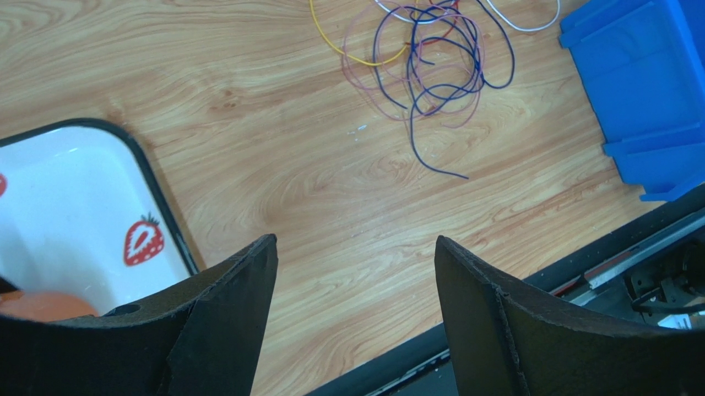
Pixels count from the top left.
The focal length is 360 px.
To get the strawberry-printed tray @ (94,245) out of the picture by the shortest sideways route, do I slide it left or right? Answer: left
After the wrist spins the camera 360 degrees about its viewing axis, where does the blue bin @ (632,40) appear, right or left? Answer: right
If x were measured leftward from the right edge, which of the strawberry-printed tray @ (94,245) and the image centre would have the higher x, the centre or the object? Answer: the object
